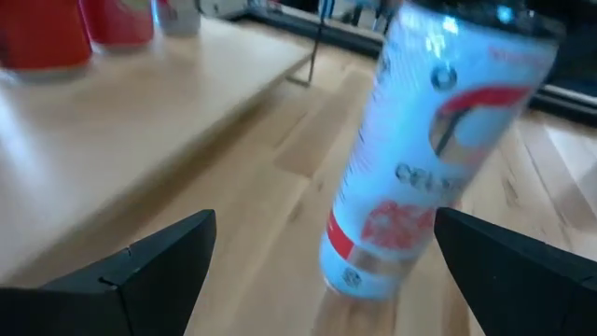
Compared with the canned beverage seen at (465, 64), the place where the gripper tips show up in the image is lower.
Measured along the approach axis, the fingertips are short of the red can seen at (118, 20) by 19.3 centimetres.
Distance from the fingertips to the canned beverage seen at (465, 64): 6.9 centimetres.
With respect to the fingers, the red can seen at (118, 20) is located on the left.
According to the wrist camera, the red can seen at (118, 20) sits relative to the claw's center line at 9.0 centimetres up.
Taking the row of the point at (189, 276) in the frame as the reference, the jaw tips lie above it.
